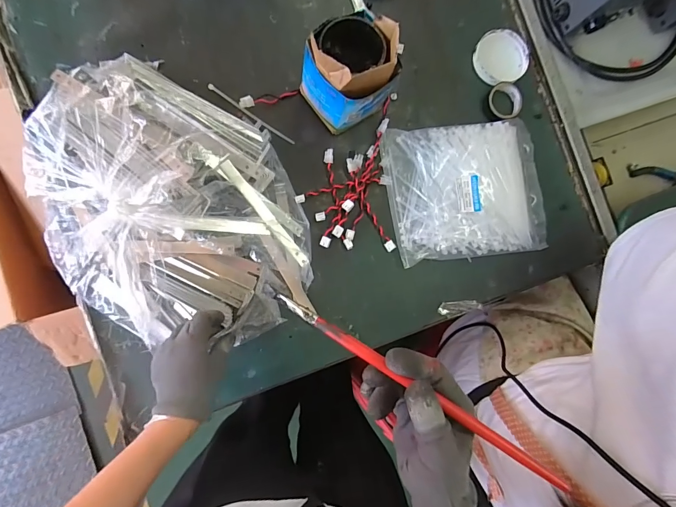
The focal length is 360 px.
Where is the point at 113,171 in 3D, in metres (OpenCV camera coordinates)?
(-0.258, -0.094, 0.418)

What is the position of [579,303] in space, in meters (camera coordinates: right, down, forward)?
(0.445, 0.092, 0.671)

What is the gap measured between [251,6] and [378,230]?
38.9 centimetres

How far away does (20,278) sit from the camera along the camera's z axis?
0.885 m

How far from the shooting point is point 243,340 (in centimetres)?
50.3

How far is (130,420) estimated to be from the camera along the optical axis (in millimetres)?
491

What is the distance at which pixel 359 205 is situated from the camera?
544mm

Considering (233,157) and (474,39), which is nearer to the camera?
(233,157)

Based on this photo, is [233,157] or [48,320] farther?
[48,320]

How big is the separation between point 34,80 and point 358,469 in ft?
2.308

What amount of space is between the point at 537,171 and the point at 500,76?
164 millimetres

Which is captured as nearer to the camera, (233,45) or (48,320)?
(233,45)

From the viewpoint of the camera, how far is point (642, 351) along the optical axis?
1.206 ft

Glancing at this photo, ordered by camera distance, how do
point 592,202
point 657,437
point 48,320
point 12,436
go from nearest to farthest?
point 657,437 → point 592,202 → point 48,320 → point 12,436

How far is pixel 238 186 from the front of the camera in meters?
0.488

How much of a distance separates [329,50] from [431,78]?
0.595 feet

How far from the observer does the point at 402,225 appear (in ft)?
1.806

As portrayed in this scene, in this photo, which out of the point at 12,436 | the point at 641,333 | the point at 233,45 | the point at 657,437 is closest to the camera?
the point at 657,437

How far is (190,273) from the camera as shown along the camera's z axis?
0.489m

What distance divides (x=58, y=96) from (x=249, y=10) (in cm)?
29.2

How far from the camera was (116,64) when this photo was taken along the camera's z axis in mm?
466

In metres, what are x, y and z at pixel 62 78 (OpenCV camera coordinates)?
(-0.338, -0.214, 0.447)

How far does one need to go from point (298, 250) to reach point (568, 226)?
0.441 metres
